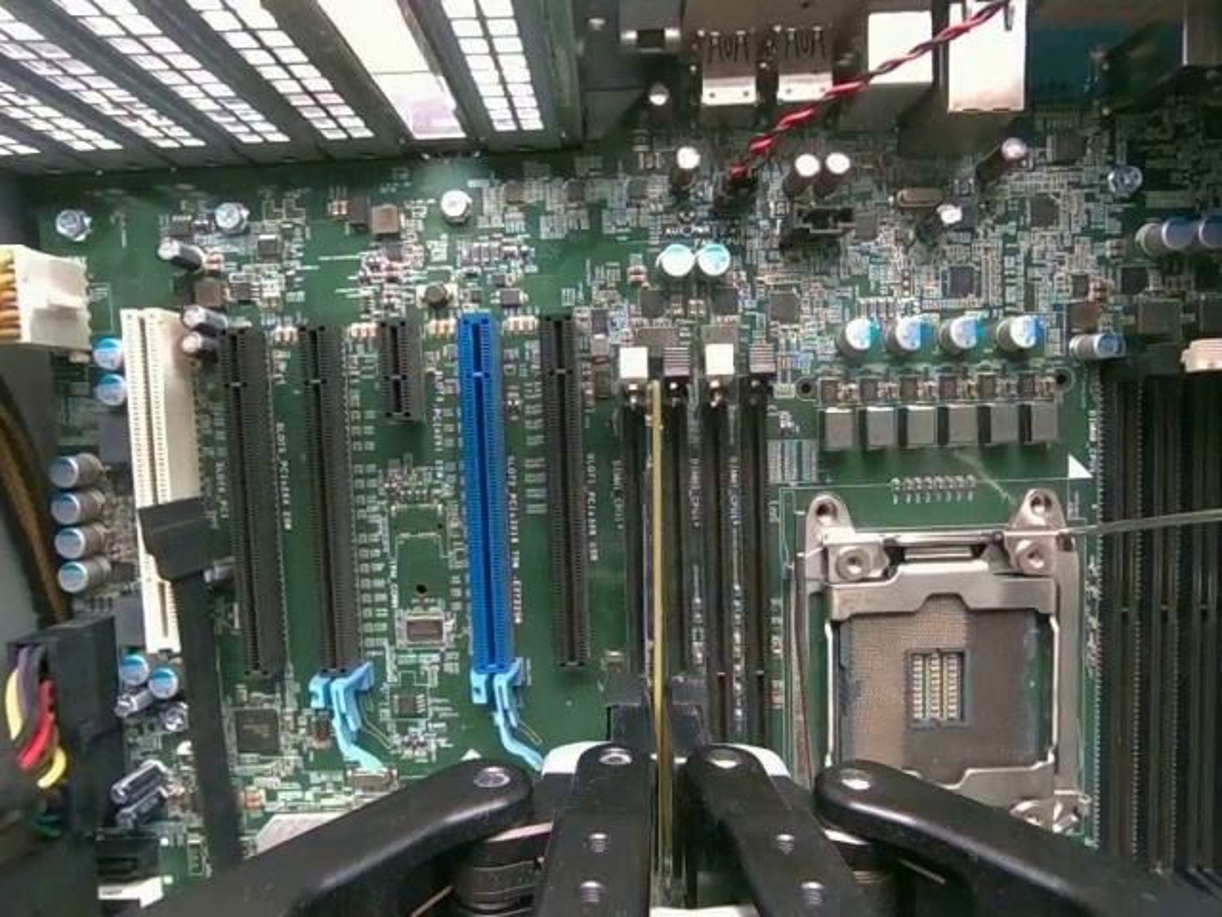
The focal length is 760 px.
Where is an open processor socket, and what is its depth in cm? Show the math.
Location: (936, 669)
Endpoints: (828, 666), (1080, 658)
Size in the image = sqrt((1080 - 828)**2 + (666 - 658)**2) = 252 px
Real size ~ 6.7 cm
Distance from the camera = focal length * real size / size in the image = 760 * 6.7 / 252 = 20.2 cm
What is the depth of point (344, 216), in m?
0.194
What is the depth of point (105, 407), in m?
0.197
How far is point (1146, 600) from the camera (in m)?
0.196
